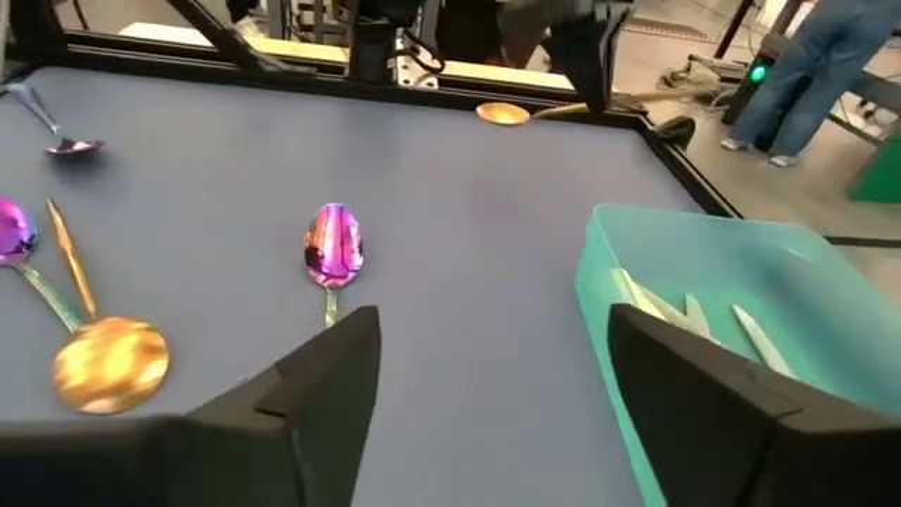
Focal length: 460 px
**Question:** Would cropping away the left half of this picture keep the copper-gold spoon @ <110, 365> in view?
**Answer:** No.

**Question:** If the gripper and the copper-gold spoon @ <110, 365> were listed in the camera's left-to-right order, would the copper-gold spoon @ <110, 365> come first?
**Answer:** Yes.

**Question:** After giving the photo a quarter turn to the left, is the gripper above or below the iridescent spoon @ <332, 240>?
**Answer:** Above.

